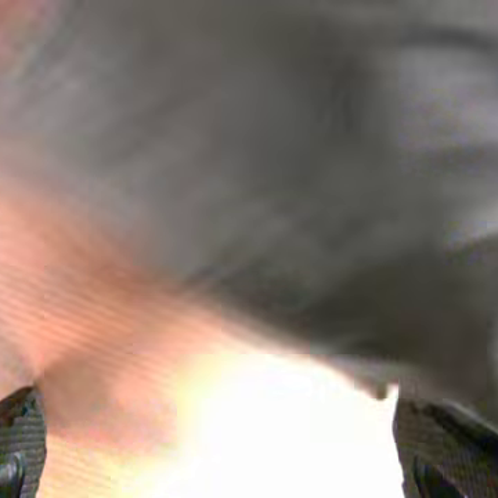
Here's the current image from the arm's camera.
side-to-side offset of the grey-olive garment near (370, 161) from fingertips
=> Right by 2.8 centimeters.
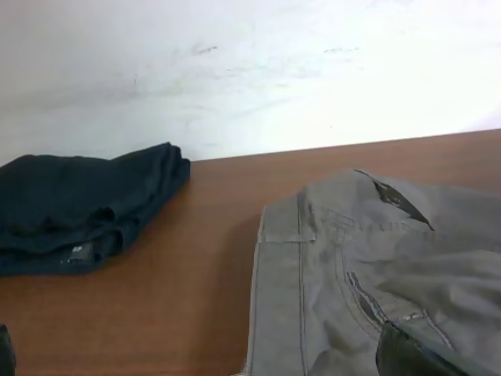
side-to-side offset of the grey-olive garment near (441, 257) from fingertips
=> Right by 21.7 centimeters.
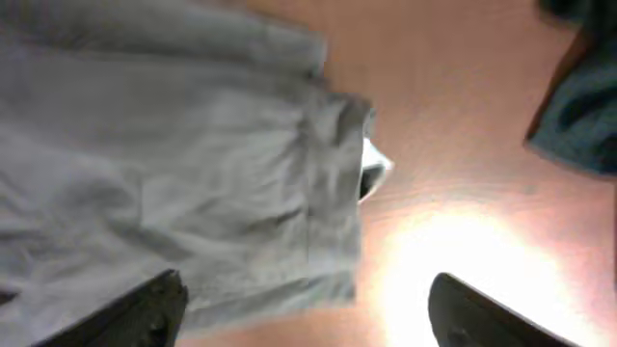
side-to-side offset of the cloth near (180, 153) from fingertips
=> Left by 12.4 centimeters.
